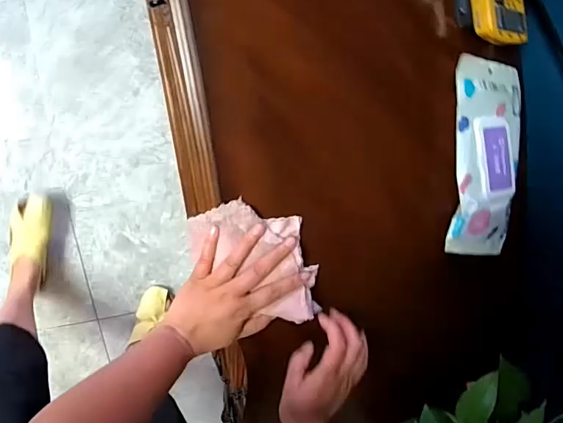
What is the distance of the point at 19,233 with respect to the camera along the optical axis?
0.82 metres

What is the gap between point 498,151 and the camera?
576 mm

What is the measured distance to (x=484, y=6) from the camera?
1.624ft

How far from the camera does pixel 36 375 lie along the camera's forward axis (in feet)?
2.01

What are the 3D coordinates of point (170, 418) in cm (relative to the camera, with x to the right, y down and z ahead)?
(-17.5, 34.5, 68.2)

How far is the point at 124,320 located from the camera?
1032 mm

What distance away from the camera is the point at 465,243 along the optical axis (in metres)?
0.59

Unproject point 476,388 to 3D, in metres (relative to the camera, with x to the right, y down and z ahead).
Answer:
(0.251, 0.201, 0.491)

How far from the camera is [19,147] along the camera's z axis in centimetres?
87.3

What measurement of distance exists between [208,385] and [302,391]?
736 mm

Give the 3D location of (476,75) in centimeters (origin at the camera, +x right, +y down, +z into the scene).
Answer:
(27.2, -18.5, 55.5)

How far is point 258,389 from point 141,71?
705 millimetres

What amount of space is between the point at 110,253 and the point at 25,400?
0.49 metres

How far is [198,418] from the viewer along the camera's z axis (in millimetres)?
1180

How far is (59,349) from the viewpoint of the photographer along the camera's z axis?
98.1cm
